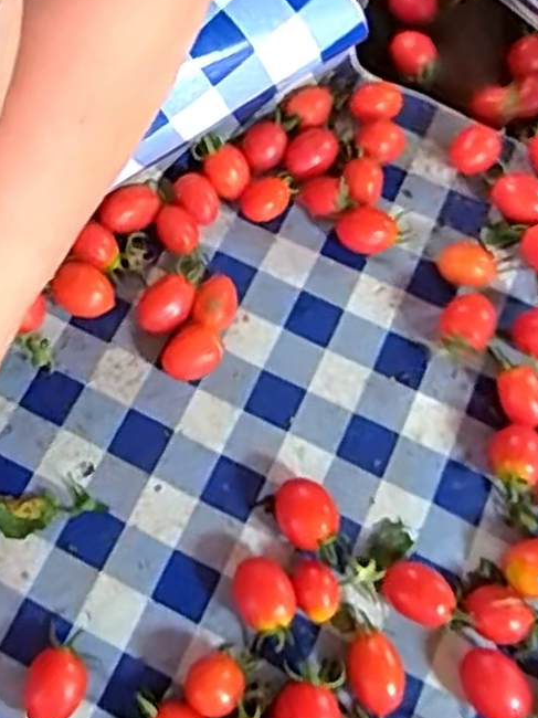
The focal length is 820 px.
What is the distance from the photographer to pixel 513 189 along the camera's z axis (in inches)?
18.18

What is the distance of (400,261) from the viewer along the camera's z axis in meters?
0.46

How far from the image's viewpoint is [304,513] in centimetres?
38.6

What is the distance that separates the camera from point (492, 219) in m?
0.47

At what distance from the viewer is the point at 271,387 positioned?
0.42 meters

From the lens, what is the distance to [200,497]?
39.6cm

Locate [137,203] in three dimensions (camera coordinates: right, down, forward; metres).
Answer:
(-0.069, -0.081, 0.420)

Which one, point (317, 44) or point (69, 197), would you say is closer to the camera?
point (69, 197)

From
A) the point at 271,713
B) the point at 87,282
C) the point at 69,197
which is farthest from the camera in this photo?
the point at 87,282

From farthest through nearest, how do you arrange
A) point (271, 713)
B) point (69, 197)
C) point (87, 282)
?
point (87, 282), point (271, 713), point (69, 197)

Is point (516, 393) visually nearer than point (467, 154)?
Yes

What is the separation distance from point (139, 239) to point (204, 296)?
4.6cm

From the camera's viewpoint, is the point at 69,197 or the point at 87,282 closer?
the point at 69,197

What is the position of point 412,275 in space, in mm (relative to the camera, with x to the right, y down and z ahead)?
(75, -46, 456)

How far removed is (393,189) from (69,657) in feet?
0.97

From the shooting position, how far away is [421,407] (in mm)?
430

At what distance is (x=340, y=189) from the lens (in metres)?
0.44

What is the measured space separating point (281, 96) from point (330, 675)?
11.55 inches

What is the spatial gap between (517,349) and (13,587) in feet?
0.89

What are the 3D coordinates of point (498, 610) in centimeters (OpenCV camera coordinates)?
(9.7, 10.8, 38.9)

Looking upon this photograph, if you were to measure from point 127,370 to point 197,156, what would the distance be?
0.400 ft

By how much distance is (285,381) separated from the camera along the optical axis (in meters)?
0.42

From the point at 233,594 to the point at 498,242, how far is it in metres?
0.24
